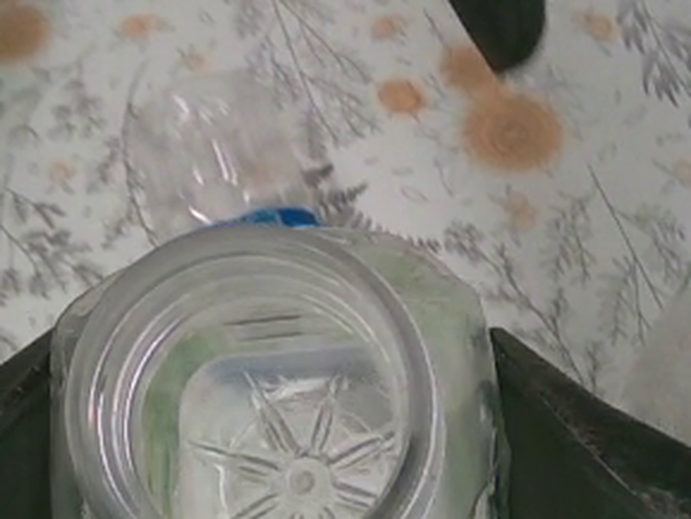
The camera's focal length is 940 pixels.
distance from camera to pixel <194, 216>: 43.2 cm
pixel <92, 491> camera depth: 11.2 cm
pixel <65, 87> camera distance: 47.4 cm
